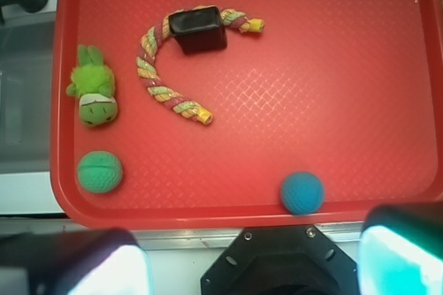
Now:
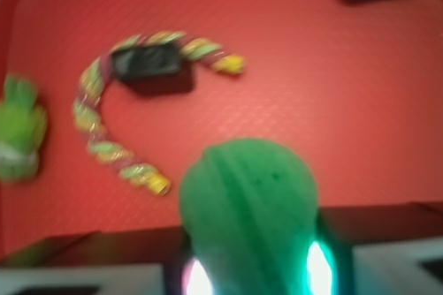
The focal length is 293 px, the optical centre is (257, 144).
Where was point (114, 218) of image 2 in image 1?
[169, 146]
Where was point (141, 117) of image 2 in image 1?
[187, 69]
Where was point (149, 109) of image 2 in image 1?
[193, 63]
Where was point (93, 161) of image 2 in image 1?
[154, 101]
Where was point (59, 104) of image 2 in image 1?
[123, 63]
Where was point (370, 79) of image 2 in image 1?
[358, 34]
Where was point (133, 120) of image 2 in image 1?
[181, 72]
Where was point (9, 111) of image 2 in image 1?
[87, 66]
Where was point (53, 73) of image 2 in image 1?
[117, 41]
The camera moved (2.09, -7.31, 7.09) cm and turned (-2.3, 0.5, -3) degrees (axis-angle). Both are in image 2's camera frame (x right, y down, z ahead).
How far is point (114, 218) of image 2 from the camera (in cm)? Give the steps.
Match in image 1: (169, 146)
Lens distortion: small
With the camera's turn undone = (169, 146) rotated by (2.3, -0.5, 3) degrees = (166, 130)
Parallax in y = 130 - 218 = -88 px
Pixels from centre = 130 - 144 = -14 px
Depth = (focal length × move down - pixels from centre × move ahead) / parallax = (293 × (-7.31) - (-14) × 7.09) / (-88) = (-2141.83 - (-99.26)) / (-88) = -2042.57 / (-88) = 23.2 cm
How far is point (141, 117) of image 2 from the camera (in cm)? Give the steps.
Match in image 1: (187, 69)
Lens distortion: small
With the camera's turn undone = (187, 69) rotated by (2.3, -0.5, 3) degrees = (188, 52)
Parallax in y = 52 - 117 = -65 px
Pixels from centre = 52 - 144 = -92 px
Depth = (focal length × move down - pixels from centre × move ahead) / parallax = (293 × (-7.31) - (-92) × 7.09) / (-65) = (-2141.83 - (-652.28)) / (-65) = -1489.55 / (-65) = 22.9 cm
